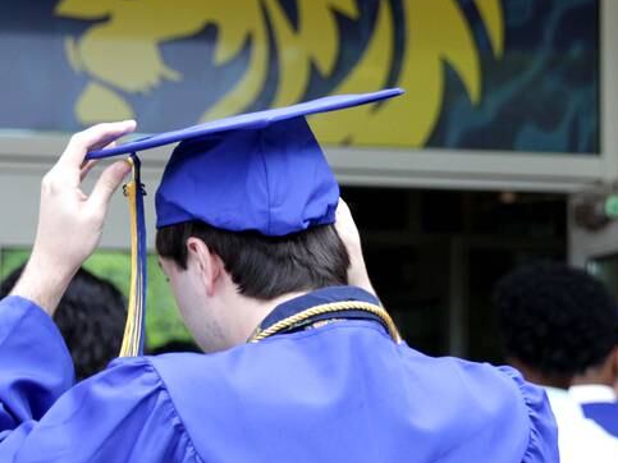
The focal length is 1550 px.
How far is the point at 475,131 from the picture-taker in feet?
16.7

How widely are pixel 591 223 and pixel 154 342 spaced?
4.80ft

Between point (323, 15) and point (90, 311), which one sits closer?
point (90, 311)

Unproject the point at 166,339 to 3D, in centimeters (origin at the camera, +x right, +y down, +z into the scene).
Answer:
(-45, 34, 489)

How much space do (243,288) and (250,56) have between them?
3.16 metres

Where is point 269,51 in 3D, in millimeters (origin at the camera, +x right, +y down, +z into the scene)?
(-127, -575, 4950)

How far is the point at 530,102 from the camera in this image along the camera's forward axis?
5.14 m

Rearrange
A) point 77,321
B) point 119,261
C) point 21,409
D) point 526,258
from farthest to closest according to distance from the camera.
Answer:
point 526,258, point 119,261, point 77,321, point 21,409

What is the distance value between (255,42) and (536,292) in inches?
63.6

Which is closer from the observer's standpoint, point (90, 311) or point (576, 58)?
point (90, 311)

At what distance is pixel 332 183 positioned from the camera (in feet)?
6.36

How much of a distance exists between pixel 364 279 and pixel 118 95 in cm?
298

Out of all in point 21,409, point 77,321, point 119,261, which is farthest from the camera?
point 119,261

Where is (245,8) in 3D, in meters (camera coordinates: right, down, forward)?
(-0.20, -0.71, 4.95)

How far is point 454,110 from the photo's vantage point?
5065mm

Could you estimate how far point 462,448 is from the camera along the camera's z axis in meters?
1.79

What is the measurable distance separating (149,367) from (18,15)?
3275 mm

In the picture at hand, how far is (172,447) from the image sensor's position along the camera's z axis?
1.70m

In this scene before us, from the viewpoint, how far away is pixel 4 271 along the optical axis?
480cm

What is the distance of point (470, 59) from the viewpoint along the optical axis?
16.7ft

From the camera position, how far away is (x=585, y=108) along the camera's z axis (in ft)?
17.0

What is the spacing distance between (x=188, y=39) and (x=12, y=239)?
2.74 ft
